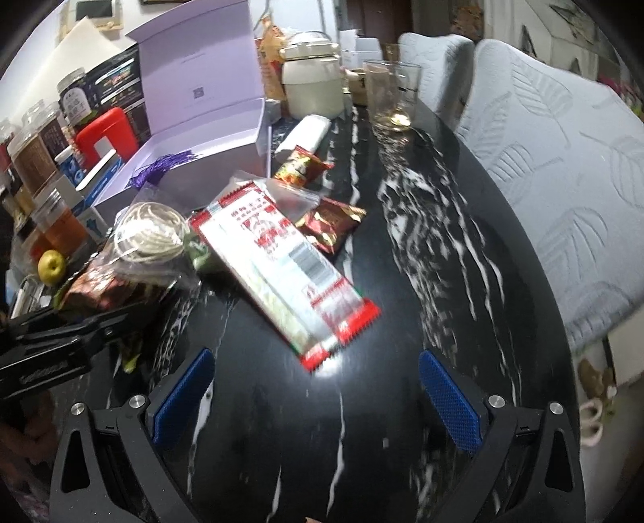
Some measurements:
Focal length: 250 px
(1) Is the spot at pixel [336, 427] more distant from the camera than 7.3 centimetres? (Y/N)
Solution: Y
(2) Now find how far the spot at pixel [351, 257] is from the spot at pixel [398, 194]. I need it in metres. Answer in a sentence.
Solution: The spot at pixel [351, 257] lies at a distance from the spot at pixel [398, 194] of about 0.093 metres.
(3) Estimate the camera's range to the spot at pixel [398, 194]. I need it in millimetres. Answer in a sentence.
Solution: In camera coordinates, the spot at pixel [398, 194] has a depth of 224 millimetres.
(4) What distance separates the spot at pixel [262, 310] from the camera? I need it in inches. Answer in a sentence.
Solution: The spot at pixel [262, 310] sits 5.9 inches from the camera.
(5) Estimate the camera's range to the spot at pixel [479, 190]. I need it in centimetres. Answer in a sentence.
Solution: The estimated depth of the spot at pixel [479, 190] from the camera is 22.4 centimetres.
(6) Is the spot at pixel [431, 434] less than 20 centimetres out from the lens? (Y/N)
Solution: Y
